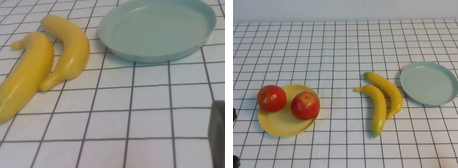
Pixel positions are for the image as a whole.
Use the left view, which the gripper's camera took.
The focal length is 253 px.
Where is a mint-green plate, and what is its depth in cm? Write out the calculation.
Pixel: (159, 26)
Edge pixels: (98, 35), (215, 22)
Size in the image = √((215 - 98)² + (35 - 22)²) = 118 px
Physical size ≈ 19.9 cm
Depth = focal length × physical size / size in the image = 253 × 19.9 / 118 = 42.7 cm
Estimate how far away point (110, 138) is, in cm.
29.4
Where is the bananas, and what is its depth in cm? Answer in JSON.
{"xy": [25, 72], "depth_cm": 35.6}
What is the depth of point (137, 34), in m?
0.458
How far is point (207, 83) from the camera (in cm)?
34.2
